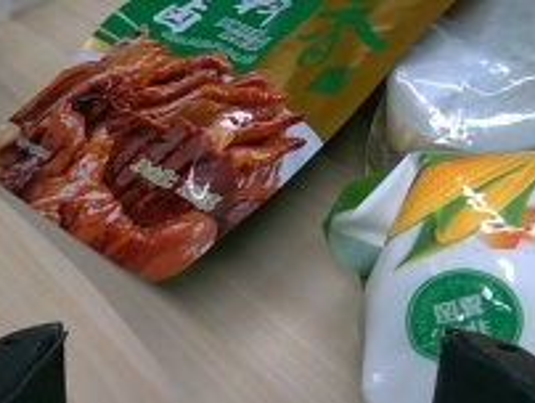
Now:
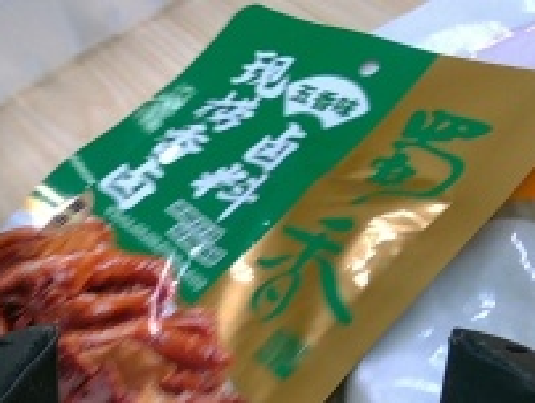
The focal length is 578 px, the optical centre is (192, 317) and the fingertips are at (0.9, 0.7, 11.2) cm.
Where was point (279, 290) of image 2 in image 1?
[320, 48]
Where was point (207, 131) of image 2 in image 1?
out of view
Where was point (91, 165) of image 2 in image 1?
[134, 16]
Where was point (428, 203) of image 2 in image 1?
out of view
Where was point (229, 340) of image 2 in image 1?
[282, 86]
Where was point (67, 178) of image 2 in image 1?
[117, 25]
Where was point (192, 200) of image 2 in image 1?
[236, 16]
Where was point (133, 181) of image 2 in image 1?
[183, 14]
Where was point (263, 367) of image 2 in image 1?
[316, 92]
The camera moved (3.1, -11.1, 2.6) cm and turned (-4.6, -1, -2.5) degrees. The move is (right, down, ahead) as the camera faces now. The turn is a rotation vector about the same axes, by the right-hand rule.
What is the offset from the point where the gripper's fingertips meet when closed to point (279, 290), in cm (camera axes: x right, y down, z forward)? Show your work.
Match in image 1: (320, 48)
Lens distortion: small
Corrected for the turn = (320, 48) rotated by (4.6, 1, 2.5) degrees = (349, -6)
Shift in y = -6 − 290 = -296 px
Pixels from centre = -6 − 317 = -323 px
Depth = (focal length × move down − pixels from centre × move ahead) / shift = (578 × (-11.1) − (-323) × 2.6) / (-296) = (-6415.8 − (-839.8)) / (-296) = -5576 / (-296) = 18.8 cm
Right of the camera = (x − centre x) × depth / focal length = (279 − 192) × 18.8 / 578 = 2.8 cm
Down from the camera = (y − centre y) × depth / focal length = (290 − 317) × 18.8 / 578 = -0.9 cm
Offset = (right, down, depth) − fingertips = (2.8, -0.9, 18.8) − (0.9, 0.7, 11.2) = (1.9, -1.6, 7.6) cm
Between the fingers? no
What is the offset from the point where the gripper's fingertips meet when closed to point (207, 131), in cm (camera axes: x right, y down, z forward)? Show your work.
Match in image 1: out of view, so can't triangulate
Depth ≈ 23.9 cm
Right of the camera = (x − centre x) × depth / focal length = (207 − 192) × 23.9 / 578 = 0.6 cm
Down from the camera = (y − centre y) × depth / focal length = (131 − 317) × 23.9 / 578 = -7.7 cm
Offset = (right, down, depth) − fingertips = (0.6, -7.7, 23.9) − (0.9, 0.7, 11.2) = (-0.3, -8.4, 12.7) cm
Between the fingers? no
